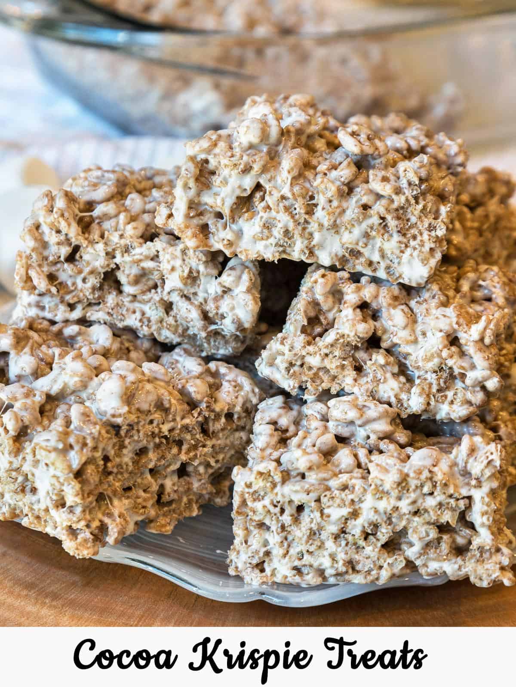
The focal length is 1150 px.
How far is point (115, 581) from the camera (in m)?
0.25
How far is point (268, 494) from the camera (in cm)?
22.8
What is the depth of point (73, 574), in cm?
24.7
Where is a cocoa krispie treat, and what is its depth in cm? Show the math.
Pixel: (318, 191)
Edge pixels: (178, 183), (453, 199)
Size in pixels = sqrt((453 - 178)**2 + (199 - 183)**2) = 275 px
Real size ~ 5.6 cm
Distance from the camera = focal length * real size / size in pixels = 1150 * 5.6 / 275 = 23.4 cm
